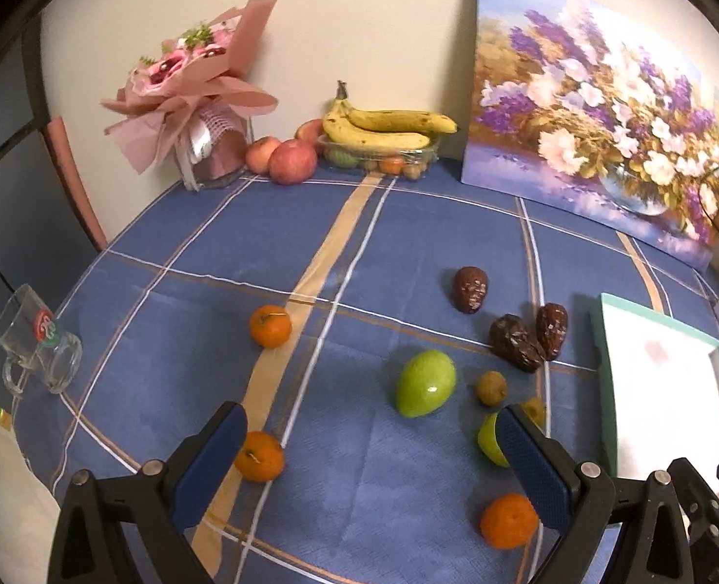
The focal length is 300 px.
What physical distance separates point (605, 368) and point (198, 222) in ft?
1.899

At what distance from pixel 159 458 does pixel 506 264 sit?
1.287ft

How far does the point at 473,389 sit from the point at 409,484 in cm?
8.8

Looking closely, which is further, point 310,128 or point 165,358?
point 310,128

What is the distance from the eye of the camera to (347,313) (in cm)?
27.6

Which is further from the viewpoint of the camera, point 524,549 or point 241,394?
point 241,394

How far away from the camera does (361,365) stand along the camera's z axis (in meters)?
0.238

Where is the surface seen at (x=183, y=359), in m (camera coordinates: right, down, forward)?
(-0.176, 0.064, 0.256)

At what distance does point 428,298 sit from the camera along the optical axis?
0.279m

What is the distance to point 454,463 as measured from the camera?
174mm

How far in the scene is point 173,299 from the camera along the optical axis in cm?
31.8

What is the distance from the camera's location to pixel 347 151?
429 mm

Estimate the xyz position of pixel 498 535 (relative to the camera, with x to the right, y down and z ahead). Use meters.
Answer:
(0.082, 0.141, 0.117)

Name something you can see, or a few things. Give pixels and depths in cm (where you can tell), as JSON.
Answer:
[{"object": "worktop", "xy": [413, 246], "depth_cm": 33.1}, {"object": "blue plaid-clothed table", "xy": [364, 246], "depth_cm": 34.0}, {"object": "green mango", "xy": [426, 384], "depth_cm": 18.9}, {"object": "plain cream wall", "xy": [393, 37]}]

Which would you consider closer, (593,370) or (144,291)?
(593,370)

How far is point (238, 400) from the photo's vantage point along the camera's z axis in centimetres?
22.3

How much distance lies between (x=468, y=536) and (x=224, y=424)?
0.171 metres

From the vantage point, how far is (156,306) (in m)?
0.314
